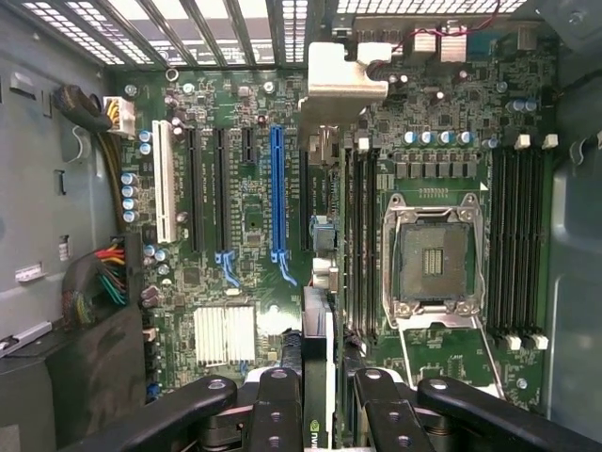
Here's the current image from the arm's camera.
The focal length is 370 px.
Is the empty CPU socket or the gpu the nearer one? the gpu
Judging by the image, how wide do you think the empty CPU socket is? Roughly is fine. 5 cm
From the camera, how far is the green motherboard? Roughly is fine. 27 cm
